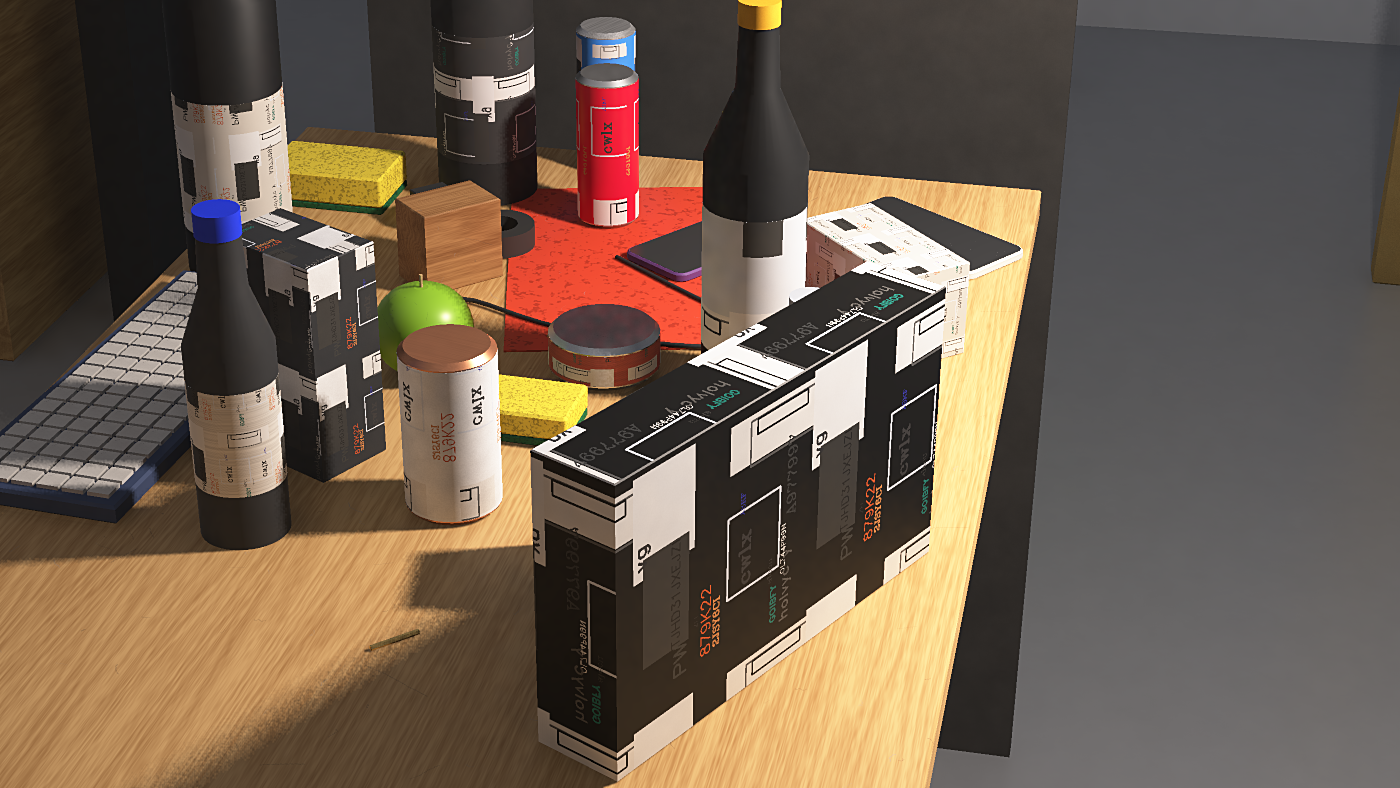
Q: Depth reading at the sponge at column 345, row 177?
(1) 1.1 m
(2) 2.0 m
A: (2)
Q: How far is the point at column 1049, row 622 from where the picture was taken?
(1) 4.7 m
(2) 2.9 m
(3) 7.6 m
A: (2)
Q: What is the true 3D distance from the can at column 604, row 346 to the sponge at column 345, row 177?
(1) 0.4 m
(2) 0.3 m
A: (1)
